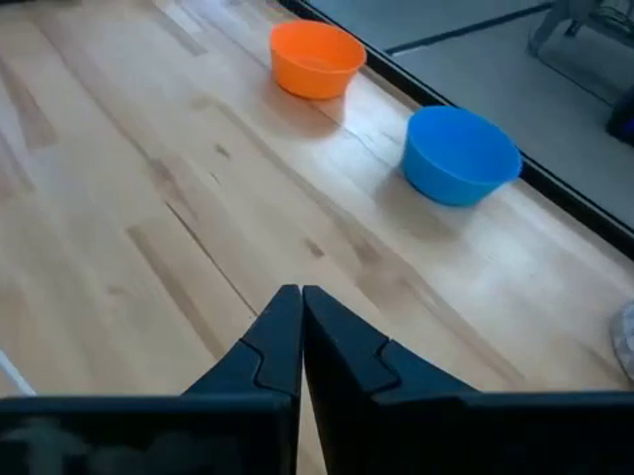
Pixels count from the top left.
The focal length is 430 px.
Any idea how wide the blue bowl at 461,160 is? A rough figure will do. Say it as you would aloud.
Eleven centimetres

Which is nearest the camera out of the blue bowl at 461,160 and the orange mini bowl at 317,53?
The blue bowl

